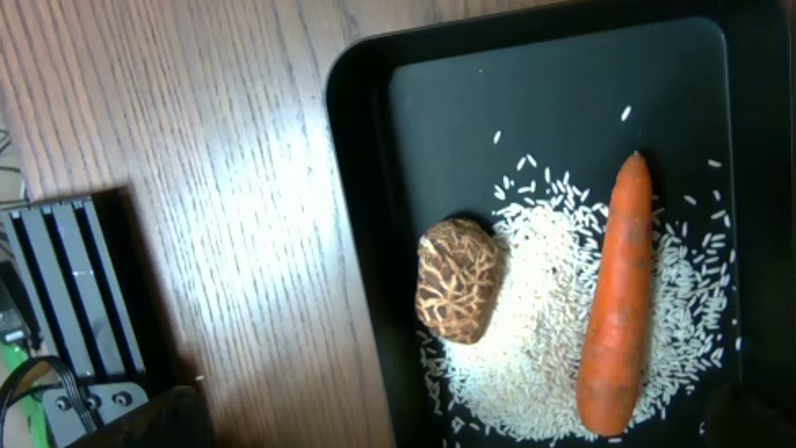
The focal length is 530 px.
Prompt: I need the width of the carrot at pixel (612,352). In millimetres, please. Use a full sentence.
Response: The breadth of the carrot at pixel (612,352) is about 25 mm.

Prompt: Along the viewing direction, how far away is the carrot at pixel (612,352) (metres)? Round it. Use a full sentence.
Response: The carrot at pixel (612,352) lies at roughly 0.25 m from the camera.

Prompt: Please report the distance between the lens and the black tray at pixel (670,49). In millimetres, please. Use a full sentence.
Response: In camera coordinates, the black tray at pixel (670,49) has a depth of 237 mm.

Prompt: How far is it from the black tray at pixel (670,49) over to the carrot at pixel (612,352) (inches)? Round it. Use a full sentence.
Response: The black tray at pixel (670,49) and the carrot at pixel (612,352) sit about 6 in from each other.

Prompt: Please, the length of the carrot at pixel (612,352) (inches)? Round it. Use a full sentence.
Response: Physically, the carrot at pixel (612,352) is about 5 in in length.

